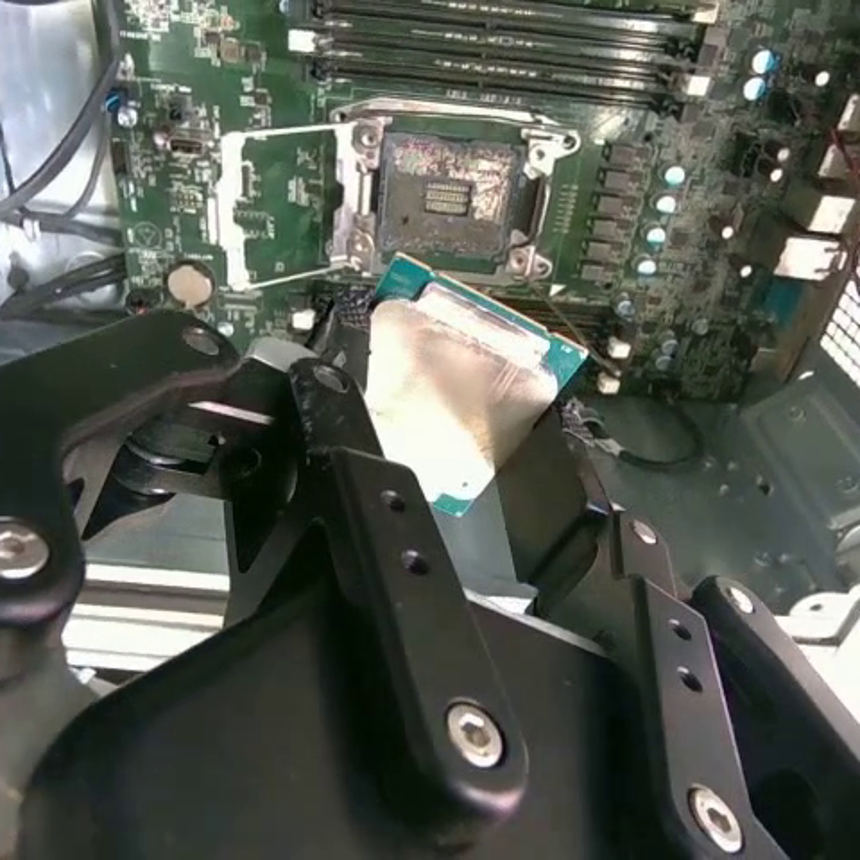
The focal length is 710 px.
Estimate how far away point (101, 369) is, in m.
0.087
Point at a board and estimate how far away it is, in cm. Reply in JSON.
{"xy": [561, 153], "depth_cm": 29.3}
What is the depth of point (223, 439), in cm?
10.5
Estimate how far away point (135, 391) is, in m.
0.087
